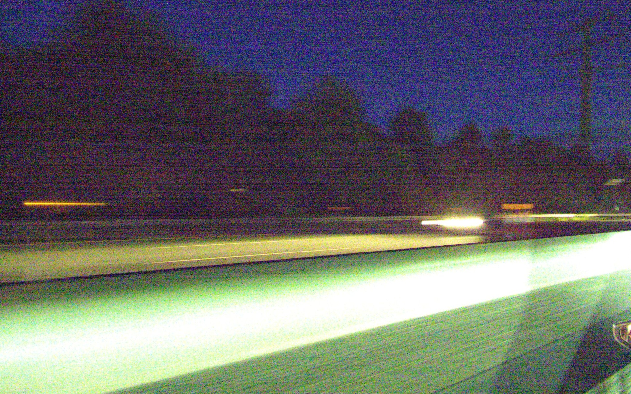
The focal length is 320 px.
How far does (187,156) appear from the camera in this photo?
990 inches

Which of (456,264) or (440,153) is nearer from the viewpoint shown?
(456,264)

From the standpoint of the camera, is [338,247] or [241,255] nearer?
[241,255]

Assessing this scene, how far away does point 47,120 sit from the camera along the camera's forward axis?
21081mm

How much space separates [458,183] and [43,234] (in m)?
41.0

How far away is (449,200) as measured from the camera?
37465mm

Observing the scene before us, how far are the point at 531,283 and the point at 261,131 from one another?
995 inches

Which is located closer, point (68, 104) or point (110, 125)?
point (68, 104)

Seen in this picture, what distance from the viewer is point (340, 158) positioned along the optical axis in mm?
28357

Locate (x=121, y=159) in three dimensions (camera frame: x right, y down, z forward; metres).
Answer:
(-13.38, -2.62, 22.02)

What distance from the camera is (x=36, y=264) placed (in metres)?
7.80

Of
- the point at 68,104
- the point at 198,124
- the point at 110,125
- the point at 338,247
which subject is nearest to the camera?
the point at 338,247

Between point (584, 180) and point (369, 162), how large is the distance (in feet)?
176

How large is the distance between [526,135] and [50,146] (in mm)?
70607

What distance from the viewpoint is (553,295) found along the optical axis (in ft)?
17.3

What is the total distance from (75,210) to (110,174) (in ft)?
9.56

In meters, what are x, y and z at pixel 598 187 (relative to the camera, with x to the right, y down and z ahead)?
(53.58, -2.19, 61.81)

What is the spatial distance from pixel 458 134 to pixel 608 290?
2119 inches

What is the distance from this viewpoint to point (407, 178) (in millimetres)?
31593

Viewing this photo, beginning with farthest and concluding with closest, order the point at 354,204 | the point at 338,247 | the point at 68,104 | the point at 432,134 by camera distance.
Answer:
1. the point at 432,134
2. the point at 354,204
3. the point at 68,104
4. the point at 338,247

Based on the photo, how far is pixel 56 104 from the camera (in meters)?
20.9

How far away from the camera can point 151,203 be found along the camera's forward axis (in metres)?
20.0

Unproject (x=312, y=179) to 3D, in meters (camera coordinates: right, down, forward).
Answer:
(-0.43, -1.52, 25.63)
